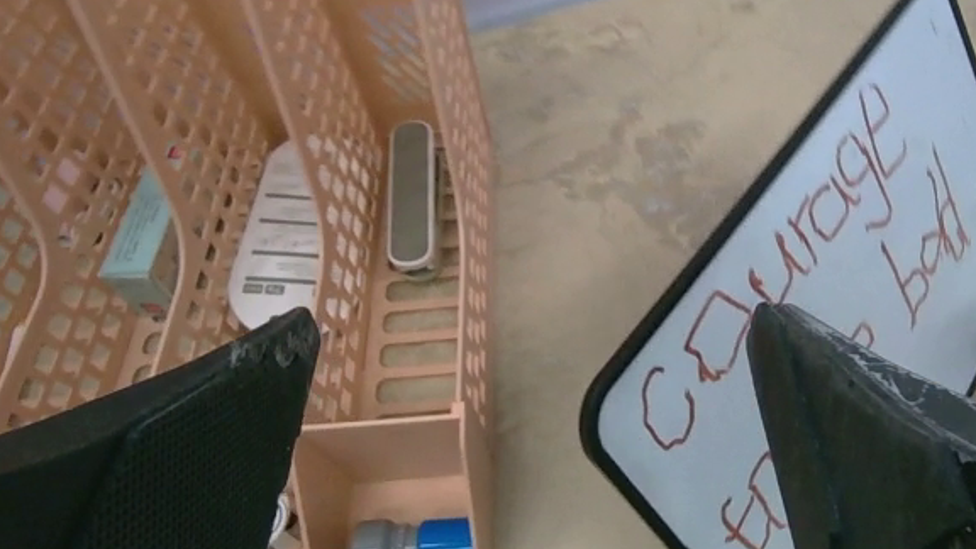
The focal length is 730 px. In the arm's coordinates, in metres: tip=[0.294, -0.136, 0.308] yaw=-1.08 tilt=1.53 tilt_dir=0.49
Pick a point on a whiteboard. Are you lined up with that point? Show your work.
Whiteboard: pixel (876, 232)
Going straight down, the gripper lands: below the image
Gap right in the image ≈ 0.135 m
Gap up in the image ≈ 0.129 m
Image right, in the arm's axes = (cos(yaw), sin(yaw)) = (cos(-1.08), sin(-1.08)) = (0.471, -0.882)
Image up, in the arm's axes = (-sin(yaw), cos(yaw)) = (0.882, 0.471)
Move = gap right · image right + gap up · image up = 0.135 · (0.471, -0.882) + 0.129 · (0.882, 0.471) = (0.177, -0.058) m
Target = tip + move = (0.294, -0.136) + (0.177, -0.058) = (0.471, -0.194) m
Distance to move = √(0.177² + (-0.058)²) = 0.186 m
Lined up (within 0.02 m)? 0.186 ≥ 0.02, so no
